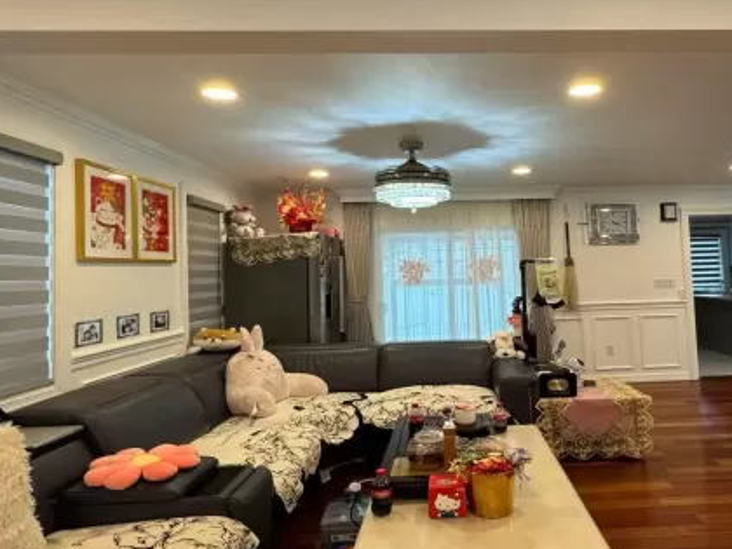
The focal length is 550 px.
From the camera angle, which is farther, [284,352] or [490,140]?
[284,352]

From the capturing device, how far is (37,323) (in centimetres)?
295

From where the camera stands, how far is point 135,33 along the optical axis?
1.48m

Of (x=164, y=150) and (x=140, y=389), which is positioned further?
(x=164, y=150)

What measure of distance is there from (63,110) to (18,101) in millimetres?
254

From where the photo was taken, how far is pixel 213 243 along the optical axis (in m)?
4.93

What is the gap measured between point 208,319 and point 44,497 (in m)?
2.62

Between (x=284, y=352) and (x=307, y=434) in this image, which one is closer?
(x=307, y=434)

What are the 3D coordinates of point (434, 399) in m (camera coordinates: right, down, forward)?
(0.49, 0.85, 3.73)

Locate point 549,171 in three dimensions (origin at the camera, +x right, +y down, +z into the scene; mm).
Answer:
(1724, -959, 4850)

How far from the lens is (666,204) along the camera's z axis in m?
5.73

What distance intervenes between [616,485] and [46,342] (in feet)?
10.3

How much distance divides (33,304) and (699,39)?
9.83ft

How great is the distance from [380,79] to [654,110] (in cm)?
164

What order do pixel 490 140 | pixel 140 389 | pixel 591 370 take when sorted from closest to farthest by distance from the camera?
pixel 140 389 < pixel 490 140 < pixel 591 370

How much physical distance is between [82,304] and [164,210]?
1.02m

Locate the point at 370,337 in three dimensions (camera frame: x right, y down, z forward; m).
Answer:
(0.10, 0.67, 6.04)

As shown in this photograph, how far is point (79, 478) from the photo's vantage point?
2335 millimetres

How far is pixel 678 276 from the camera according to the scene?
18.7 feet

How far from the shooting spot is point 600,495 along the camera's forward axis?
2993 mm

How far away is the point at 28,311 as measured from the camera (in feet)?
9.50

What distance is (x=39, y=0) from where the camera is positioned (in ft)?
4.94

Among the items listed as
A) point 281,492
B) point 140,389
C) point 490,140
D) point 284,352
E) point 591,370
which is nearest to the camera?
point 281,492
